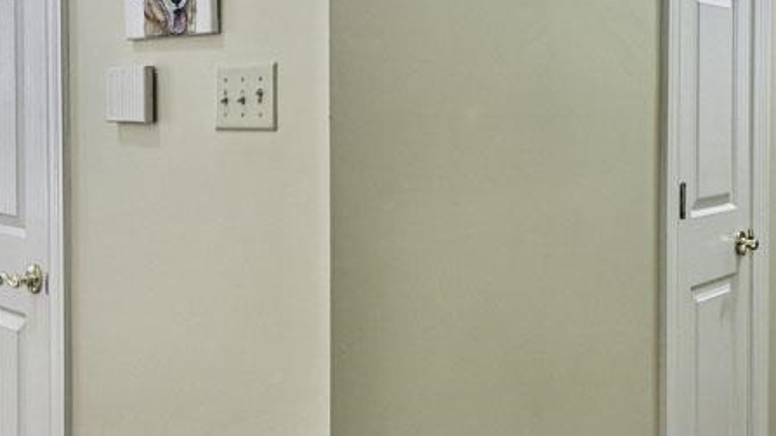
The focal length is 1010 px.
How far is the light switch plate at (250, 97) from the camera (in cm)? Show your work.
Endpoints: (246, 64), (246, 132)
Real span: about 10.6 cm
Span in pixels = 132 - 64 = 68 px
Distance from the camera = focal length * real span / span in pixels = 1010 * 10.6 / 68 = 157.4 cm
